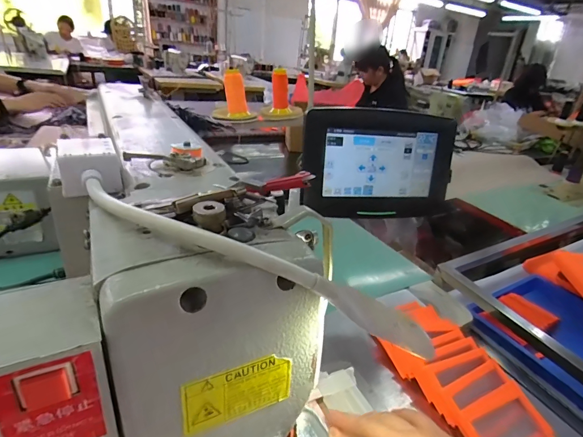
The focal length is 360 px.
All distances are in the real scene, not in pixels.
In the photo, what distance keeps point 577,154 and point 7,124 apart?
2486mm

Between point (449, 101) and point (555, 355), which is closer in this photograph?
point (555, 355)

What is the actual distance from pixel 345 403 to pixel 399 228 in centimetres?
94.5

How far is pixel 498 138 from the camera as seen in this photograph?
188.5 centimetres

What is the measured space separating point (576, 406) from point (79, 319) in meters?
0.80

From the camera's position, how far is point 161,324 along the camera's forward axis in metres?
0.17

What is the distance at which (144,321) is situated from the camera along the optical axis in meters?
0.16

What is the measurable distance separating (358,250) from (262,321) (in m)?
0.62

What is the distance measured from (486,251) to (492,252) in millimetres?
18

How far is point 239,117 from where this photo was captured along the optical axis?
924mm

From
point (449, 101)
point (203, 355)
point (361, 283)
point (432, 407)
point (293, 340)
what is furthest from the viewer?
point (449, 101)

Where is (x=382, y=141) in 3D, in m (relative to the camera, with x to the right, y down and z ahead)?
(0.117, -0.098, 0.447)

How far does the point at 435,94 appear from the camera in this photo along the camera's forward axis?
89.67 inches

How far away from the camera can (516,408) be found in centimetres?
38.8

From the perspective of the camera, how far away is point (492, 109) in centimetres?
229.0

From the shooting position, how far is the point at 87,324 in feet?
0.53

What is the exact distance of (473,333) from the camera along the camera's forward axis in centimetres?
75.3

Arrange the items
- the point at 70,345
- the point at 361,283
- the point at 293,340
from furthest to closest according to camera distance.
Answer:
the point at 361,283
the point at 293,340
the point at 70,345

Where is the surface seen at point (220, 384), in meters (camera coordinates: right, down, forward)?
(-0.036, 0.087, 0.189)

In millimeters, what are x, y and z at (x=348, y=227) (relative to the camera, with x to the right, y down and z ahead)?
(131, 20, 793)

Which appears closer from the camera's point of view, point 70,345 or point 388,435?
point 70,345

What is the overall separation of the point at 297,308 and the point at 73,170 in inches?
7.24

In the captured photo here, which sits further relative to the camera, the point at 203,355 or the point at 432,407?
the point at 432,407
